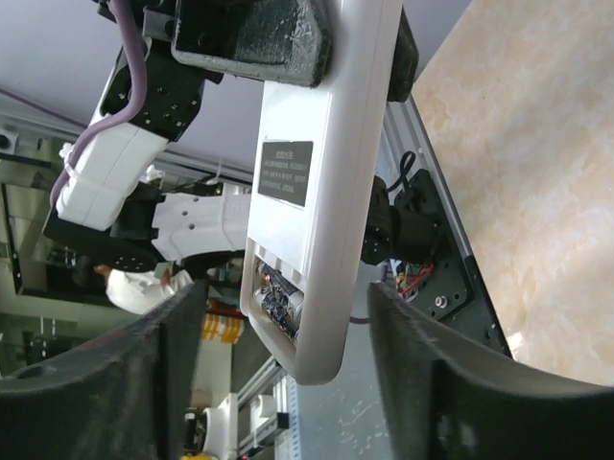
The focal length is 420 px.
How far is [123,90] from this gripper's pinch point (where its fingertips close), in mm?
201

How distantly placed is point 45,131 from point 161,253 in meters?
0.400

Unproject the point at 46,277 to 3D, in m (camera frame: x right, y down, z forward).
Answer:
(-2.725, 0.497, 4.234)

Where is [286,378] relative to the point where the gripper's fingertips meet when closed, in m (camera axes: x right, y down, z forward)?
(-0.034, 0.279, 0.689)

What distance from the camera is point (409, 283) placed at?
524mm

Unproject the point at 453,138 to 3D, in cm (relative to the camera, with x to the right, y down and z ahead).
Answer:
(18.2, -11.4, 52.1)

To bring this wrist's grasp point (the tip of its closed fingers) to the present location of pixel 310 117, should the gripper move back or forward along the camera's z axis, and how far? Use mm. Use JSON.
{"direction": "back", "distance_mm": 41}

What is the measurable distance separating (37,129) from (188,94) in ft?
1.845

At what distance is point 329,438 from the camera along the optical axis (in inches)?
24.90

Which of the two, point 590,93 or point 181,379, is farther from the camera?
point 590,93

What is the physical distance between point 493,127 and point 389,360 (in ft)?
1.360

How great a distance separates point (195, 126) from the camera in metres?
0.721

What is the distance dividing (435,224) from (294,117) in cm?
41.3

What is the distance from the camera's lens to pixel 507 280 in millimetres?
403

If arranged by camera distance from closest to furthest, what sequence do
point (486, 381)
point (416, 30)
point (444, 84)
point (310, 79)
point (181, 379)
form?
point (486, 381) → point (310, 79) → point (181, 379) → point (444, 84) → point (416, 30)

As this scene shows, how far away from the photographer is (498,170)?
0.441 meters

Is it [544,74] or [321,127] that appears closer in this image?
[321,127]

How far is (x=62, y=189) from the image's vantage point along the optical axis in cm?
38.5

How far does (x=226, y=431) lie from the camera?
976 millimetres

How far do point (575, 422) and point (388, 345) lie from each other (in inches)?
2.89

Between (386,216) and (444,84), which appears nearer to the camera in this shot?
(386,216)

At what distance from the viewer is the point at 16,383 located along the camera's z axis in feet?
0.197

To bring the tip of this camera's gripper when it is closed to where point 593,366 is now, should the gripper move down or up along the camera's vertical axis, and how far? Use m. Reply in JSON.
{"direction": "down", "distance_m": 0.081}

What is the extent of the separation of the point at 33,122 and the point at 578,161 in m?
0.761

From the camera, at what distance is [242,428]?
95.8 cm

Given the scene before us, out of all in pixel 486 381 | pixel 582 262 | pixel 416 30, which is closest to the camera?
pixel 486 381

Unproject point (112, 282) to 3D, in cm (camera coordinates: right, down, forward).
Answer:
(-127.5, 34.4, 267.8)
